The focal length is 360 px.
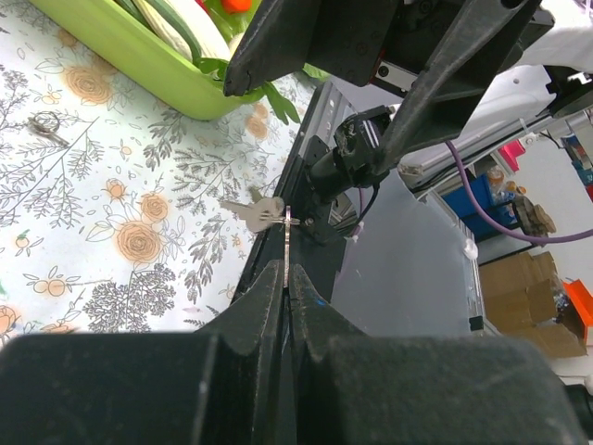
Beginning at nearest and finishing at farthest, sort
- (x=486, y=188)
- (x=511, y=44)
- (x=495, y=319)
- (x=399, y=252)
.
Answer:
(x=511, y=44) → (x=399, y=252) → (x=495, y=319) → (x=486, y=188)

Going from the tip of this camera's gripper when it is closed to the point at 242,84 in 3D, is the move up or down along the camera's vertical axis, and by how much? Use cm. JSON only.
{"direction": "up", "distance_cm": 8.0}

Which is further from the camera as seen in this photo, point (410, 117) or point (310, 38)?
point (310, 38)

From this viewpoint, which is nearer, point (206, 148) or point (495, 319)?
point (206, 148)

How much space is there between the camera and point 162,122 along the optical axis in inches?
16.02

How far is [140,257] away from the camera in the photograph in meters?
0.33

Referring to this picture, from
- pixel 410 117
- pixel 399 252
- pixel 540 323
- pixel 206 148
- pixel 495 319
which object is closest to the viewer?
pixel 410 117

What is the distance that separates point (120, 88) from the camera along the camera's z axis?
387mm

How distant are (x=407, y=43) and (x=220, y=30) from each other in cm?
41.4

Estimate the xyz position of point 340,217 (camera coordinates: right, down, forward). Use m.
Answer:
(0.079, -0.013, 0.565)

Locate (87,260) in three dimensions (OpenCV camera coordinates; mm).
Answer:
(-164, 29, 294)

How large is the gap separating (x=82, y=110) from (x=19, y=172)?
92 mm

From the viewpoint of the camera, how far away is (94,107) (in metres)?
0.36

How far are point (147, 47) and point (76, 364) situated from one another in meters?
0.38

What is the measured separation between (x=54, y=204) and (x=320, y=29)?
0.25m

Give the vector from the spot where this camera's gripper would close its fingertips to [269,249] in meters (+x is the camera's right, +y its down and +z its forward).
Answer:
(-0.023, 0.011, 0.288)

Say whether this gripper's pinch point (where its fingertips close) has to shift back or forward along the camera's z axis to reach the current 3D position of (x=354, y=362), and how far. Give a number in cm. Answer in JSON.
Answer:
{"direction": "back", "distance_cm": 11.7}

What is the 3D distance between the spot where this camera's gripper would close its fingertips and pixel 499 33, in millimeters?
135

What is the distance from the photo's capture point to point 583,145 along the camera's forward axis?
2.252 feet

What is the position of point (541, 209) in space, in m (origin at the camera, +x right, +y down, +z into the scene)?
(1.476, -0.093, 2.103)

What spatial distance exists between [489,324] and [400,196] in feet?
1.06

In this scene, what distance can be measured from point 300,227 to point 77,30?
0.33 metres

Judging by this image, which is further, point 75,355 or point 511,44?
point 511,44

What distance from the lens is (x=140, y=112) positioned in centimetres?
39.1

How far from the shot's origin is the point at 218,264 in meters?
0.38

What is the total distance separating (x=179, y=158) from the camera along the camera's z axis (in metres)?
0.40

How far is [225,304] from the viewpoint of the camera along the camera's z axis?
36.7 cm
